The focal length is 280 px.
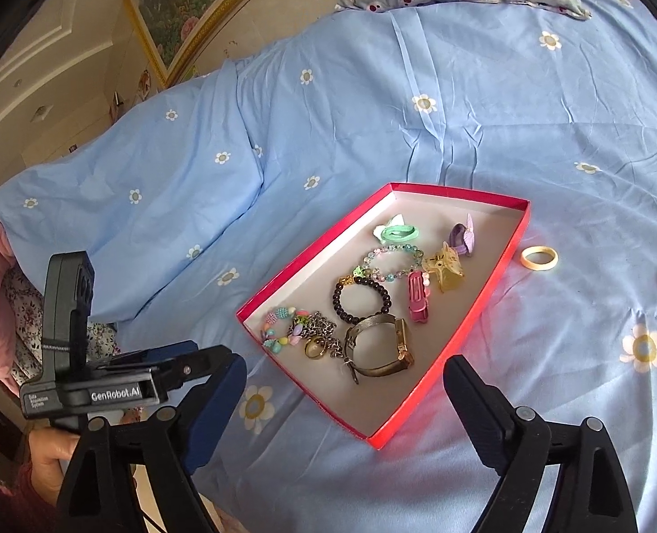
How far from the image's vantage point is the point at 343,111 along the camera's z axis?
1.876ft

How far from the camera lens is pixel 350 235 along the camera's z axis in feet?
1.205

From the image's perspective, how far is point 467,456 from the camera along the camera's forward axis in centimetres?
11.6

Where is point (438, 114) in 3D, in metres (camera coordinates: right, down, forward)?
(0.205, -0.295, 0.441)

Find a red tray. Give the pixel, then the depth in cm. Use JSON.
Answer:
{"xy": [471, 313], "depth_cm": 17.6}

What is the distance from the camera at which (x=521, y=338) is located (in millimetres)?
161

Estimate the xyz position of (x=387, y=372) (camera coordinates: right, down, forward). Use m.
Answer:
(0.043, 0.078, 0.189)

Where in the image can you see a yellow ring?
[541, 256]

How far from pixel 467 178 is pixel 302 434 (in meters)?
0.399

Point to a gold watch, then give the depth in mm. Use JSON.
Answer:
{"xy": [383, 346], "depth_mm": 216}

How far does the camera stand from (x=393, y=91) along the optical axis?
47.4 centimetres

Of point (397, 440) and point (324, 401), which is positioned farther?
point (324, 401)

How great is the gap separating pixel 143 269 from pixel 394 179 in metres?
0.617

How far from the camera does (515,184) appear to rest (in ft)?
0.973

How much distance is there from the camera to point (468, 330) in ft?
0.599

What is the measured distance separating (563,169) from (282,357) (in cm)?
44.9

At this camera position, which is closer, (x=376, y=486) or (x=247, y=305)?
(x=376, y=486)

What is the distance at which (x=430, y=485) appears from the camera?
0.366ft

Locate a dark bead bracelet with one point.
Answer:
(362,295)

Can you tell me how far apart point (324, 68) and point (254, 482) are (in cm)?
75.4

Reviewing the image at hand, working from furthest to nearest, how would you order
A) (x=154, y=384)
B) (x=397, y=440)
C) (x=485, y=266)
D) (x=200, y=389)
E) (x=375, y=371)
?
(x=485, y=266)
(x=375, y=371)
(x=397, y=440)
(x=154, y=384)
(x=200, y=389)
